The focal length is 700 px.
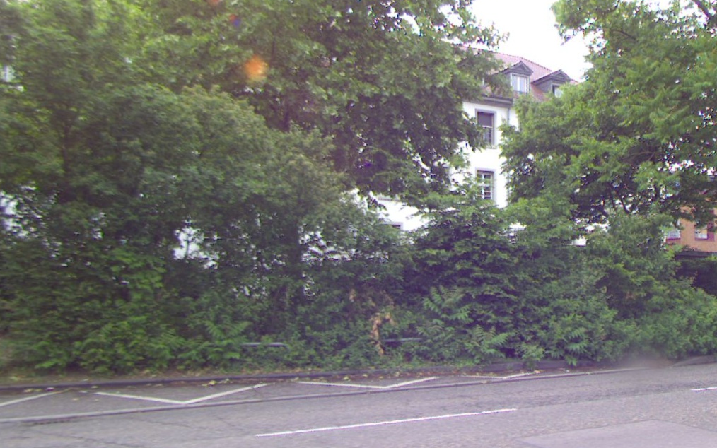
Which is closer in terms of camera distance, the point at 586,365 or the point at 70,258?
the point at 70,258

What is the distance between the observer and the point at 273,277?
12288mm

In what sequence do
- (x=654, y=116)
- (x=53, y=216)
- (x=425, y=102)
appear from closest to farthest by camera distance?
(x=53, y=216) → (x=654, y=116) → (x=425, y=102)

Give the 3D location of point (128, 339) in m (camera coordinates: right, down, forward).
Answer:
(-3.52, 1.75, 11.37)

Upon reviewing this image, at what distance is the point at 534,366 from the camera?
479 inches

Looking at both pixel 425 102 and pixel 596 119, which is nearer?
pixel 425 102

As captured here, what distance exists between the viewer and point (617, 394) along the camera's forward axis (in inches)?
329

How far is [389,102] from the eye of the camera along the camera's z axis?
63.4 ft

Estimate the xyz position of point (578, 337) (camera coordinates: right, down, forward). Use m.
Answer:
(4.15, 2.06, 12.64)

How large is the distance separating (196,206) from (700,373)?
8422 mm

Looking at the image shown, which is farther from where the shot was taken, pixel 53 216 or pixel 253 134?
pixel 253 134

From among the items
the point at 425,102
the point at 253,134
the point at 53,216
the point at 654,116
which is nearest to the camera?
the point at 53,216

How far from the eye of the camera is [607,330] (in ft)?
42.5

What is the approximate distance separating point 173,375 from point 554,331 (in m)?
6.62

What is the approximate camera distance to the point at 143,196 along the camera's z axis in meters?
11.4

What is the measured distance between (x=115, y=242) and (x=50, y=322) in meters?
1.47

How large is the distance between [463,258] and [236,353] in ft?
14.6

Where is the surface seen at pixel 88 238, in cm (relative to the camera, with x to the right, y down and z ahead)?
(-410, 24, 1144)

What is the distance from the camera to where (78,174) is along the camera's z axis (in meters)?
11.5

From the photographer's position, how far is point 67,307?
36.9 feet

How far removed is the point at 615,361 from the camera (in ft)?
41.6

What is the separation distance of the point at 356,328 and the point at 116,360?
3.79 meters

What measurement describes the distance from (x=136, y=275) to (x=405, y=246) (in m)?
4.58
